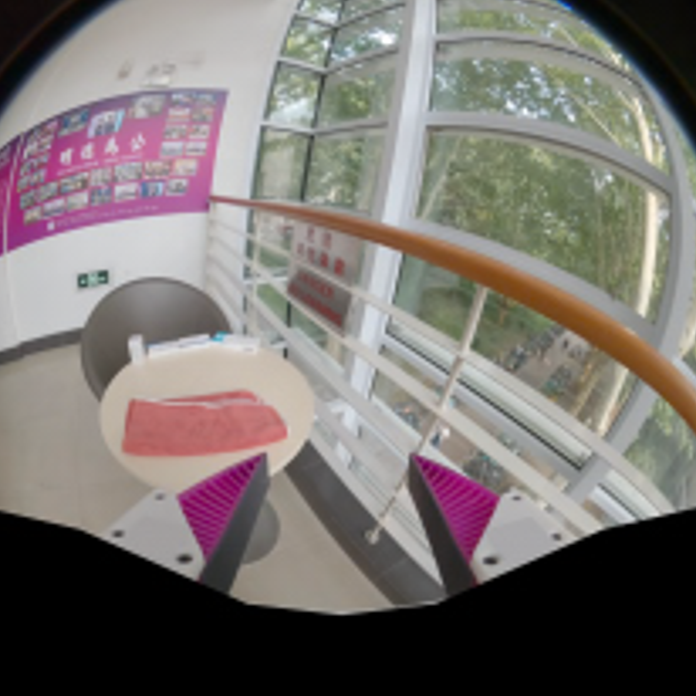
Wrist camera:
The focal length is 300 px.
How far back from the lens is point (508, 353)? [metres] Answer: 1.479 metres
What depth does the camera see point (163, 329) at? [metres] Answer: 1.307 metres
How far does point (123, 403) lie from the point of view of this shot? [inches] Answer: 23.1 inches
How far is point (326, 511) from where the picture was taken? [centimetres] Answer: 114.4 centimetres
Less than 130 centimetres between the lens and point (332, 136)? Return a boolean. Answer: False
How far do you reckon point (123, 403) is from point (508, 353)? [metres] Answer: 1.726 metres
